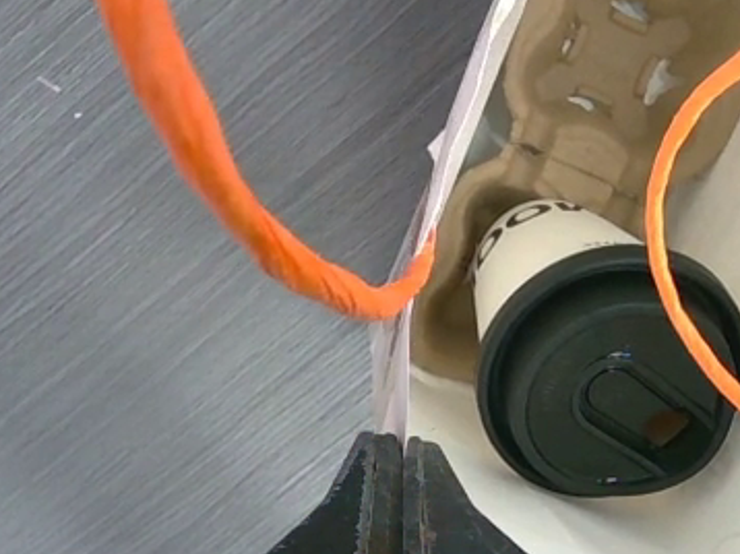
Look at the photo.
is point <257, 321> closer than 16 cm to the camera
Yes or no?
no
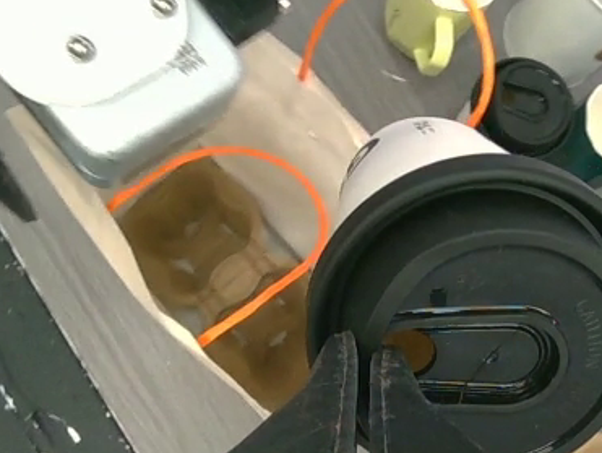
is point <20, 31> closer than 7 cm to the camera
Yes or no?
no
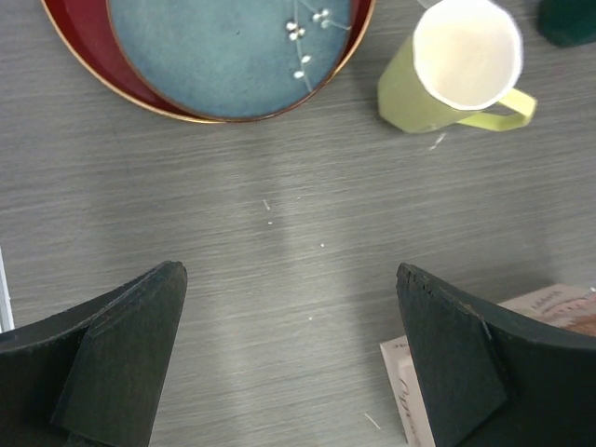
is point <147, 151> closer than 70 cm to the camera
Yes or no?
yes
